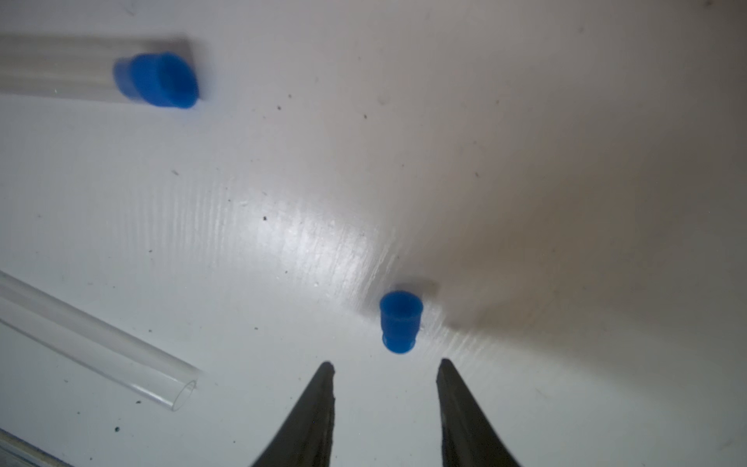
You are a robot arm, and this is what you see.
To stop the blue stopper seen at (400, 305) from being pushed sideways into the tube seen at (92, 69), which side of the blue stopper should a stopper go on, right or left, as the camera sees it? left
Would a block dropped immediately to the image-right of the tube crowd the space between the tube and the blue stopper? yes
If your eyes travel up the frame, which of the tube or the blue stopper is the final one they meet? the tube
